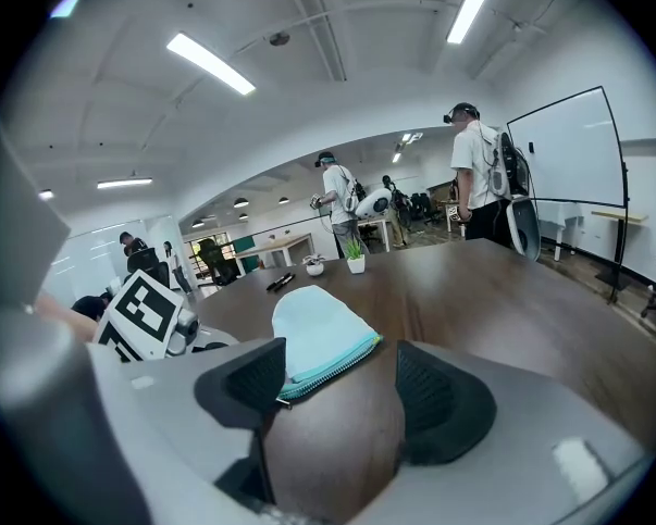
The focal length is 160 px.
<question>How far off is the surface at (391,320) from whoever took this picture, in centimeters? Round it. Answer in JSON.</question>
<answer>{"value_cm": 27}</answer>
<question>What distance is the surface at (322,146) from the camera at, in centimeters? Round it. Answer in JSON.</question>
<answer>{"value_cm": 233}</answer>
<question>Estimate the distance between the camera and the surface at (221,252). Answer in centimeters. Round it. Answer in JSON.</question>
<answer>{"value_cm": 248}</answer>
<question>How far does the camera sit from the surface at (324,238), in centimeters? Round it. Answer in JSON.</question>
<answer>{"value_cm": 282}</answer>
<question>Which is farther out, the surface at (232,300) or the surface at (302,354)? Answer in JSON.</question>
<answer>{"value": "surface at (232,300)"}</answer>
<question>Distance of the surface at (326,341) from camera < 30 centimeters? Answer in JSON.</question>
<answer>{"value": true}</answer>
